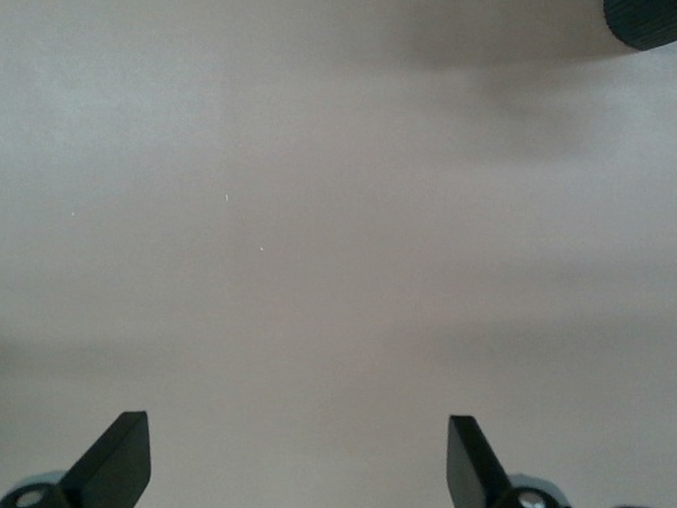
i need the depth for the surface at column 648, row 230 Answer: ~55.7 centimetres.
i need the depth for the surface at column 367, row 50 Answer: ~52.5 centimetres.
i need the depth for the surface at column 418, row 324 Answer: ~57.7 centimetres.
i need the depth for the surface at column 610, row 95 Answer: ~53.2 centimetres.
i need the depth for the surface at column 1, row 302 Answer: ~57.6 centimetres.
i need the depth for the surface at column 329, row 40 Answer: ~52.3 centimetres.
